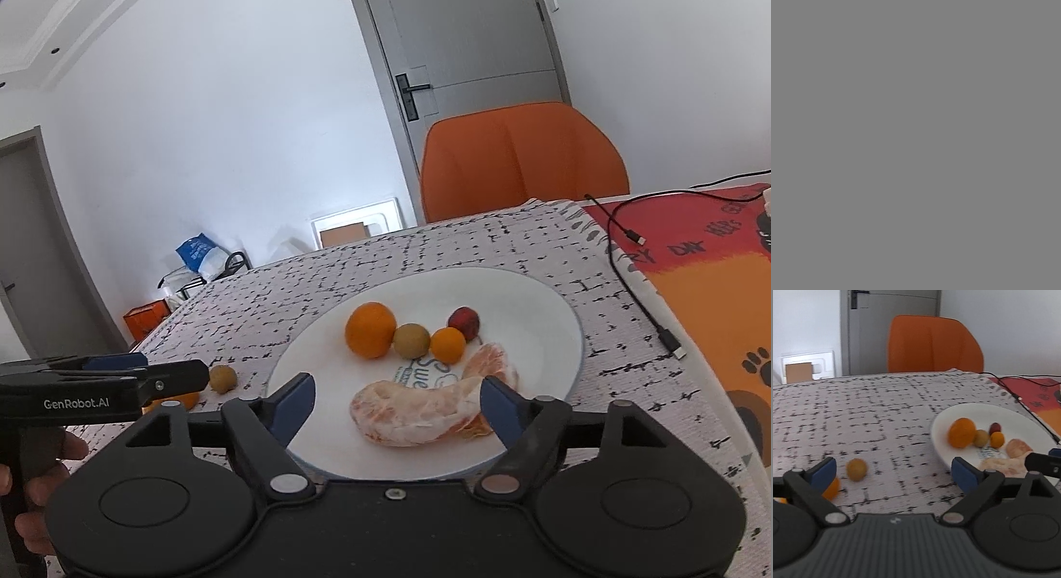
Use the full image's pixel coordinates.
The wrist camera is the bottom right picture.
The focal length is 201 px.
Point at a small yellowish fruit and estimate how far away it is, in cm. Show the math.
Pixel: (856, 469)
Edges: (845, 470), (867, 470)
Size in pixels = 867 - 845 = 22 px
Real size ≈ 2.6 cm
Distance from the camera = focal length * real size / size in pixels = 201 * 2.6 / 22 = 23.8 cm
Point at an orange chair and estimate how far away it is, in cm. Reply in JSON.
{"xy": [932, 344], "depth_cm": 82.9}
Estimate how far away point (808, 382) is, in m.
0.479
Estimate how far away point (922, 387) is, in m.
0.462
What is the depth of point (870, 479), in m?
0.229
